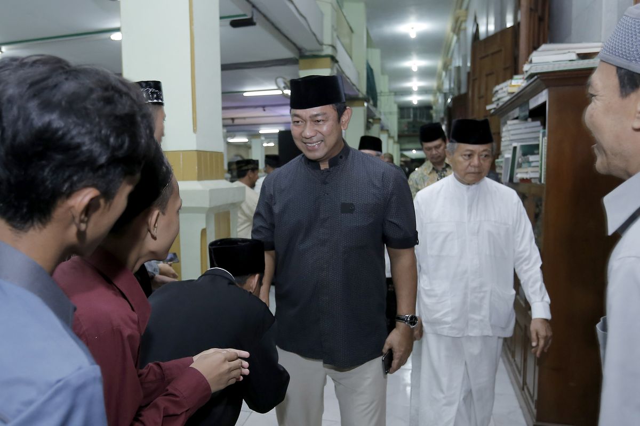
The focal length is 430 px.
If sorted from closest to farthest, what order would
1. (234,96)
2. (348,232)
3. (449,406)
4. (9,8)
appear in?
(348,232) → (449,406) → (9,8) → (234,96)

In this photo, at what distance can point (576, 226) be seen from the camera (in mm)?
2234

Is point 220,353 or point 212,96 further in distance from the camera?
point 212,96

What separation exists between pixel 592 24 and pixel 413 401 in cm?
254

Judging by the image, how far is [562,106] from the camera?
7.20ft

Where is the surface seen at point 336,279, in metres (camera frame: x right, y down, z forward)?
(0.06, 0.25, 1.62)

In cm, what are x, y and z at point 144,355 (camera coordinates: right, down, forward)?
(-46, 37, 113)

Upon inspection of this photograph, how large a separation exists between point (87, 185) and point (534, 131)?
2866mm

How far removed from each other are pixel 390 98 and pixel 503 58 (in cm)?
1586

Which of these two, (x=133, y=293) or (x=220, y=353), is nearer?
(x=133, y=293)

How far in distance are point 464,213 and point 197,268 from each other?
1.47m

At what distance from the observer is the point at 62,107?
18.6 inches

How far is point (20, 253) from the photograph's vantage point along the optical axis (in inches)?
18.9

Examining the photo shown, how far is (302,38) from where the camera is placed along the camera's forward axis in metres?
5.65

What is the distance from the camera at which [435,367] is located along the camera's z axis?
7.19 feet

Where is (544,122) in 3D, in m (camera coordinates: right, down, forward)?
(1.45, -0.59, 2.79)

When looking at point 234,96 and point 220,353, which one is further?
point 234,96

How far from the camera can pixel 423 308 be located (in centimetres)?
219

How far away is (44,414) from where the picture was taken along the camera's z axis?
1.36 feet

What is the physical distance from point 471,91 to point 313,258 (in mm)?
4862

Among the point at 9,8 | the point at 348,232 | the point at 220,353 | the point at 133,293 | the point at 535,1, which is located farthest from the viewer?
the point at 9,8

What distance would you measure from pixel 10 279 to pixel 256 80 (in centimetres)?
865

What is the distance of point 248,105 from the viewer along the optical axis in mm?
12195
